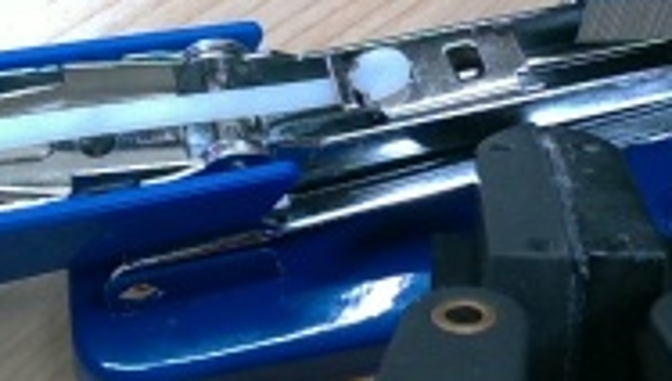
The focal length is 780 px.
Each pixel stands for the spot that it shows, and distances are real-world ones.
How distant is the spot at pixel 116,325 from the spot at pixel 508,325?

6.0 cm

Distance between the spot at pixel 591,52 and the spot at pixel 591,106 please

0.8 cm

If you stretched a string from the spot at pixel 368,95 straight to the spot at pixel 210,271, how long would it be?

3.1 cm

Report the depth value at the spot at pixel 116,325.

10.4 cm

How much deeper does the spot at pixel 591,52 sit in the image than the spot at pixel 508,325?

4.2 cm

